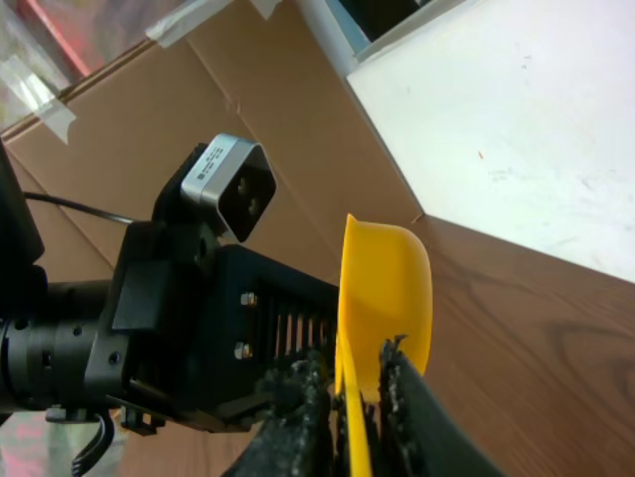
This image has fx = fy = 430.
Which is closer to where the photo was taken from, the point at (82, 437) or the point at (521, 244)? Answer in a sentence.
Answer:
Comparing the point at (82, 437) and the point at (521, 244), the smaller distance from the camera belongs to the point at (521, 244).
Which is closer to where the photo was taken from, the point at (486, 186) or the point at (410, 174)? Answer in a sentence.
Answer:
Comparing the point at (486, 186) and the point at (410, 174), the smaller distance from the camera belongs to the point at (486, 186).
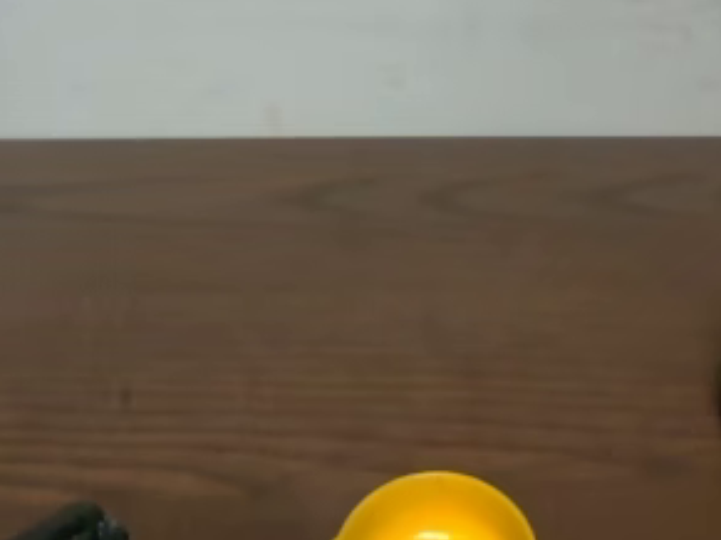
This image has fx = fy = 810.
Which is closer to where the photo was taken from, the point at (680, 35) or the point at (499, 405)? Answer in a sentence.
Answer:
Comparing the point at (680, 35) and the point at (499, 405), the smaller distance from the camera belongs to the point at (499, 405).
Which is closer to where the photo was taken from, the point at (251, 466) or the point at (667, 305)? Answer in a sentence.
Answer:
Comparing the point at (251, 466) and the point at (667, 305), the smaller distance from the camera belongs to the point at (251, 466).
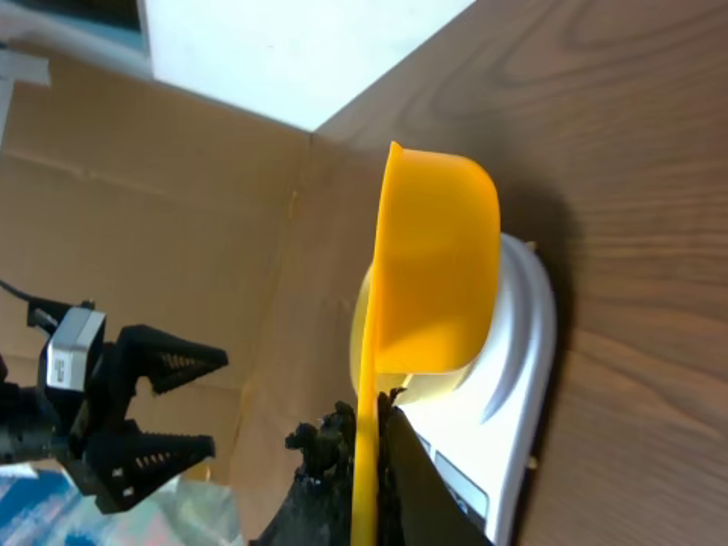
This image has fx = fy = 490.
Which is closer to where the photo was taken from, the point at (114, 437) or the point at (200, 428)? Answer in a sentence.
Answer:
Comparing the point at (114, 437) and the point at (200, 428), the smaller distance from the camera belongs to the point at (114, 437).
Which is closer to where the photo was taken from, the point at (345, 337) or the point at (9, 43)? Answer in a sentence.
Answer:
Comparing the point at (345, 337) and the point at (9, 43), the smaller distance from the camera belongs to the point at (345, 337).
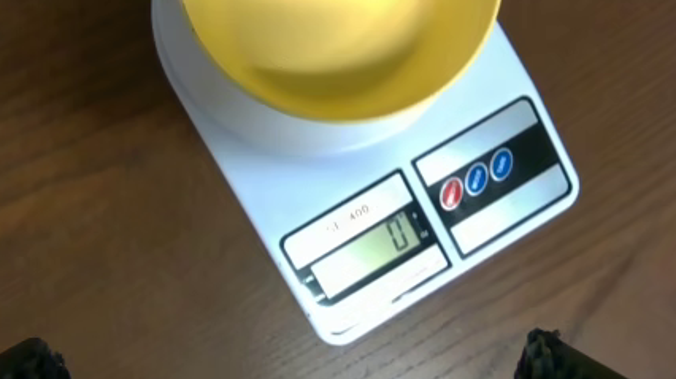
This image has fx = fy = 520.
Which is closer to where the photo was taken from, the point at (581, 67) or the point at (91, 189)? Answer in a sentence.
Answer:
Comparing the point at (581, 67) and the point at (91, 189), the smaller distance from the camera belongs to the point at (91, 189).
